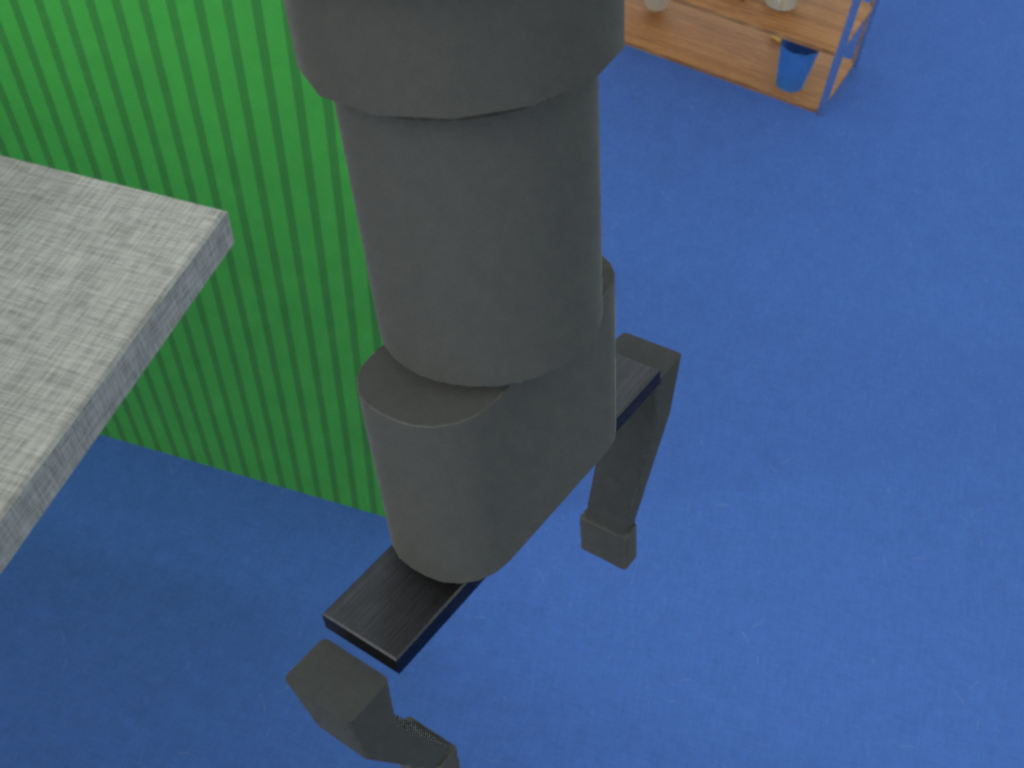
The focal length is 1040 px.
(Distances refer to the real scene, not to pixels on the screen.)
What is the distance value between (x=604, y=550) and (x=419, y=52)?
215 mm

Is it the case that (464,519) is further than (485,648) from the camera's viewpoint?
No

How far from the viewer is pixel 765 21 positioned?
2.15 meters

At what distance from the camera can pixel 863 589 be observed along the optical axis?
1.49 m

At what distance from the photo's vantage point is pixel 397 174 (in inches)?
7.41

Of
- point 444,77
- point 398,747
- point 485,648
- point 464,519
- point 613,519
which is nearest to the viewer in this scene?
point 444,77

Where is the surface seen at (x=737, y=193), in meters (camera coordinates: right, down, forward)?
(0.439, -0.371, 2.030)

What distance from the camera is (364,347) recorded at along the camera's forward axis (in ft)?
4.08

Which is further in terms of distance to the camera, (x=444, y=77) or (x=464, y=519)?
(x=464, y=519)

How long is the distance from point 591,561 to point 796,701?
332mm

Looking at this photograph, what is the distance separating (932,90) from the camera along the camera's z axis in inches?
89.65

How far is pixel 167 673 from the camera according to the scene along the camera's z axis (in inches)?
53.81

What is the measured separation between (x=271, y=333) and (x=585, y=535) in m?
0.99

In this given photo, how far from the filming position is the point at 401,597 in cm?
24.6

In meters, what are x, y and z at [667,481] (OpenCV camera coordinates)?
(0.238, 0.149, 1.593)

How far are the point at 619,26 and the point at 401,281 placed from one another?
63 millimetres

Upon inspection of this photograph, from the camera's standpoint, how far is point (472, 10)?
0.16m

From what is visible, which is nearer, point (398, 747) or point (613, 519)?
point (398, 747)

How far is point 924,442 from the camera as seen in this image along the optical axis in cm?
166.0

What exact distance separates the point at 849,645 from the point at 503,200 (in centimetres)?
138.4

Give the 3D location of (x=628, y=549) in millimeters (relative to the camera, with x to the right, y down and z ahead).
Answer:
(38, 54, 340)

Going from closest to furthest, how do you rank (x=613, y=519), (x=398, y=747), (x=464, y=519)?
(x=464, y=519)
(x=398, y=747)
(x=613, y=519)

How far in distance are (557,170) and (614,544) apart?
176 millimetres
